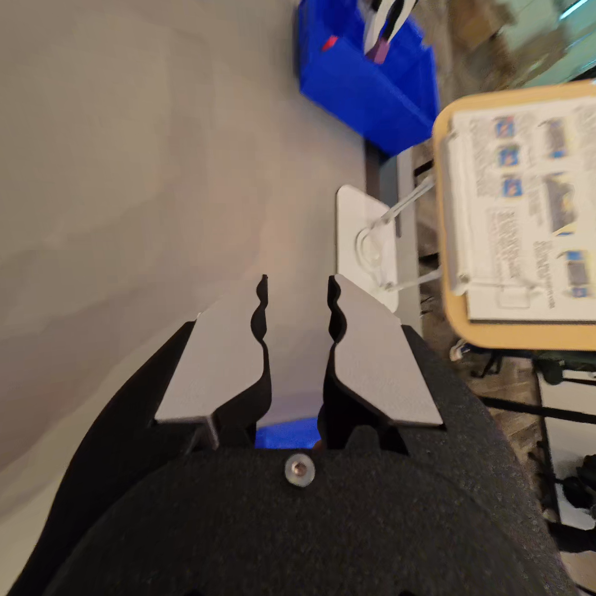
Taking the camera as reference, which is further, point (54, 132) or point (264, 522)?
point (54, 132)

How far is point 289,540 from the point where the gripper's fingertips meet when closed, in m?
0.114

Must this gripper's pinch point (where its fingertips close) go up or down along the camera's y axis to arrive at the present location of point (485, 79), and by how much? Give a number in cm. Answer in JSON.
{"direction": "up", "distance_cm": 331.5}

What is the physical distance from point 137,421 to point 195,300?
237 mm

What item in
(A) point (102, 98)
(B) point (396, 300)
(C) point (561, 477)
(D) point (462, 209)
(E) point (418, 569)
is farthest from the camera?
(C) point (561, 477)

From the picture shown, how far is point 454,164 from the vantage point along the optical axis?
0.313m

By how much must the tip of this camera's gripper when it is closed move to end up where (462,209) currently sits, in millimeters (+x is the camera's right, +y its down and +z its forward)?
(208, -103, 175)

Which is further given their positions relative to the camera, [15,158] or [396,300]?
[396,300]

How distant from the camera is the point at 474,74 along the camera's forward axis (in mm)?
3508

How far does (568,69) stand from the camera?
4.037 m

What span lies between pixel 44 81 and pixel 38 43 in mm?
37

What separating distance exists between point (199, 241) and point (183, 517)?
0.946 ft

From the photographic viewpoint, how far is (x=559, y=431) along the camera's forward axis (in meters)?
3.123

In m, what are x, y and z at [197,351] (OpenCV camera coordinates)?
(-0.032, 0.017, 0.080)

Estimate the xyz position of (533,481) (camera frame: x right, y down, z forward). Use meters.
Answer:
(2.694, 2.101, 2.861)

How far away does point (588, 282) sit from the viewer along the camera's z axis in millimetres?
284

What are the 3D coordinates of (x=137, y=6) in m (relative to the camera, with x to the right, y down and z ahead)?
(-0.184, -0.333, 0.286)

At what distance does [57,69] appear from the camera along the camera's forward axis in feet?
0.774

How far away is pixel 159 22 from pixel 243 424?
0.456 meters

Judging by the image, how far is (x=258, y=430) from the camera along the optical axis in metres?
0.296

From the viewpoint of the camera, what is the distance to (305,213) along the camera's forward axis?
39.9cm

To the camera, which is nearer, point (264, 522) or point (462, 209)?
point (264, 522)

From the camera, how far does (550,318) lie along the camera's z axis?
0.935ft

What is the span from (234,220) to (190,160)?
83mm

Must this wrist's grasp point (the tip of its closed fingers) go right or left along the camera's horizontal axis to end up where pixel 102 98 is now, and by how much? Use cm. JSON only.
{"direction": "left", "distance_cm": 20.0}

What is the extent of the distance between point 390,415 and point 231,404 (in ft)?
0.134

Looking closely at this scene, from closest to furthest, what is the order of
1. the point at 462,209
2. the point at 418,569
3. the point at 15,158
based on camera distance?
the point at 418,569 → the point at 15,158 → the point at 462,209
